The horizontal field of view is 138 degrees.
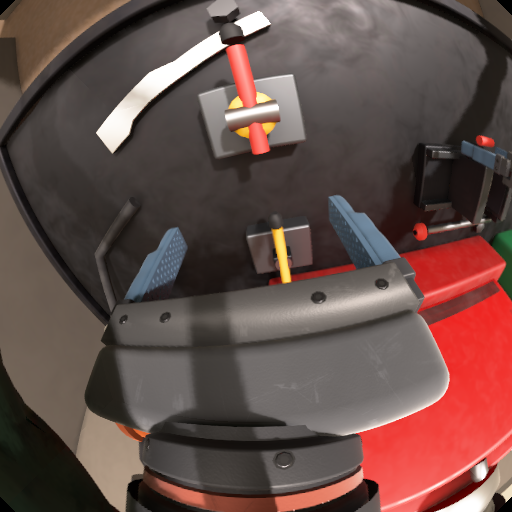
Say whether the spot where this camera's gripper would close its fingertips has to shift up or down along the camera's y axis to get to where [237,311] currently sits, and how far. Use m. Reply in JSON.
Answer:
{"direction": "down", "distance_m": 0.041}

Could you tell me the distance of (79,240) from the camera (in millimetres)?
394

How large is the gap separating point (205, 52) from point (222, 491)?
0.37 m

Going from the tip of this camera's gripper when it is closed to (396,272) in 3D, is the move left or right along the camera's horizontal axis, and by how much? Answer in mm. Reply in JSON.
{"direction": "right", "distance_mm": 48}

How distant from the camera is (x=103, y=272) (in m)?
0.40

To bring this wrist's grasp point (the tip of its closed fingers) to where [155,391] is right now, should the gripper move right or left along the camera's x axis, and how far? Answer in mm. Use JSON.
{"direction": "left", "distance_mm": 25}

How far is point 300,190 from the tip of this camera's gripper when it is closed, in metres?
0.22

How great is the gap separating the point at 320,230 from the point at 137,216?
0.36 m

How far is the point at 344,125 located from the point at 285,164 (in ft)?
0.39

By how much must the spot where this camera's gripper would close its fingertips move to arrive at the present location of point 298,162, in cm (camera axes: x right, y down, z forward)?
(7.0, -12.5, 15.9)

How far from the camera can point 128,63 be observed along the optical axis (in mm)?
188

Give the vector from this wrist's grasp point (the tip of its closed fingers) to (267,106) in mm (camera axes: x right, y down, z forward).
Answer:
(14, -131, 31)

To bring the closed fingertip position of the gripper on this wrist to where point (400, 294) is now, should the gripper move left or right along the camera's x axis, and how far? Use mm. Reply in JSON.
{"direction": "right", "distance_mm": 45}

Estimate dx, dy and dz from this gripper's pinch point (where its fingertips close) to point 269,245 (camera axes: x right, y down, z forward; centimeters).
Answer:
(2.5, 0.6, 21.4)

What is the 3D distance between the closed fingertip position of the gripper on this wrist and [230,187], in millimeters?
211

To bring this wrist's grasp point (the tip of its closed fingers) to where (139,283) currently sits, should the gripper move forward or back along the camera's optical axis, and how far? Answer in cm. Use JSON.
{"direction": "back", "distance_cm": 4.6}

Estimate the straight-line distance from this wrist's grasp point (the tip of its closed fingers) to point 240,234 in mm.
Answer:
246

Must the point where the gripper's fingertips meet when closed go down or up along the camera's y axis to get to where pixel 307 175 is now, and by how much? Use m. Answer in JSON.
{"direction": "up", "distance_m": 0.108}

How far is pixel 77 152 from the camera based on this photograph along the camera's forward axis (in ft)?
0.88

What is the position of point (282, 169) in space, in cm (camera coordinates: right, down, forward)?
(4.2, -13.8, 31.8)
